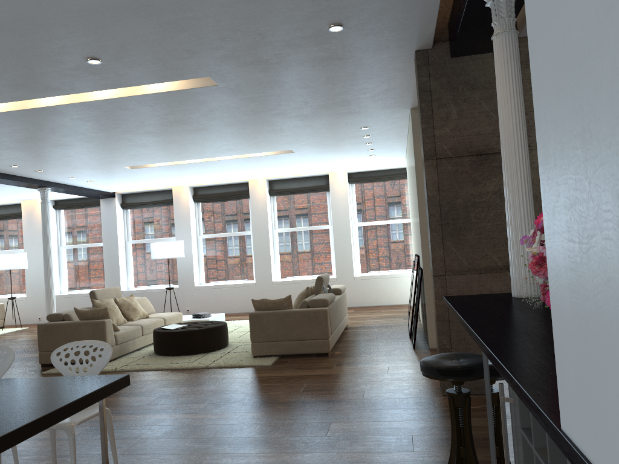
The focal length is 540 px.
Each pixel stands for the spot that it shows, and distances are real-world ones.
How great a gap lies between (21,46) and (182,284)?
29.0ft

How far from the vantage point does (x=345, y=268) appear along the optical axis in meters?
11.8

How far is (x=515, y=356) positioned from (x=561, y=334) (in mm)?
770

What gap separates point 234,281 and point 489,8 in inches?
384

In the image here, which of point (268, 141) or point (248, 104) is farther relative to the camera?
point (268, 141)

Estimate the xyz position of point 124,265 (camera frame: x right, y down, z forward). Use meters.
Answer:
(-4.45, 0.81, 12.88)

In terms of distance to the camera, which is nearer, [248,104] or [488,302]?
[488,302]

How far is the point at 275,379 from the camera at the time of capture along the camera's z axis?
561 centimetres

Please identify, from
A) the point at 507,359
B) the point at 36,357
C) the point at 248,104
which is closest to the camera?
the point at 507,359

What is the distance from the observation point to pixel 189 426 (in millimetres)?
4240

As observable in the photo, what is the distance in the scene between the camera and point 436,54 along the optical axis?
465 cm

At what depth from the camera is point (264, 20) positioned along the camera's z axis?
387 centimetres

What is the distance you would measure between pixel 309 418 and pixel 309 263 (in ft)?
26.5

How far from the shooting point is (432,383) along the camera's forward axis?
4.99 m

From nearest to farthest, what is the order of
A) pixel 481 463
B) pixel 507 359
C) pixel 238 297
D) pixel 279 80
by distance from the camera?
pixel 507 359 → pixel 481 463 → pixel 279 80 → pixel 238 297

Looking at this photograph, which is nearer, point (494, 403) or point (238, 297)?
point (494, 403)

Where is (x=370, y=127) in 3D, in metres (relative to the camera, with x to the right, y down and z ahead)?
(0.86, -1.48, 7.58)

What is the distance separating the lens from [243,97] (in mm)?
5719

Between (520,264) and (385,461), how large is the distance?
147cm

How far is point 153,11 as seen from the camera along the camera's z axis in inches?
142

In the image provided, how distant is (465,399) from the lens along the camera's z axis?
9.12 feet

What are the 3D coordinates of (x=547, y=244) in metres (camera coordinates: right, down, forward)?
(0.47, 0.03, 1.06)

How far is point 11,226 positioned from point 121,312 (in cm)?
688
